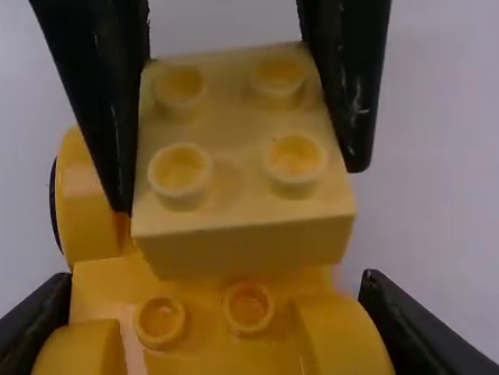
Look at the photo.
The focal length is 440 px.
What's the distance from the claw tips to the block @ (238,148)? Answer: 1.6 inches
